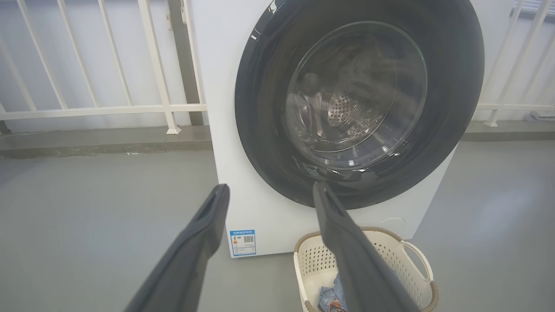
- camera depth of the white railing at (x=100, y=110): 102.6 cm
- dist the white railing at (x=100, y=110) to the spot at pixel (x=44, y=143): 32.1 cm
- the spot at pixel (x=150, y=161) depth: 103.8 cm
- lens-to-spot at pixel (x=224, y=31) distance: 33.5 cm
- excess range of the spot at pixel (x=84, y=105) relative to the spot at pixel (x=230, y=63): 66.1 cm
- lens-to-spot at pixel (x=194, y=179) distance: 92.1 cm
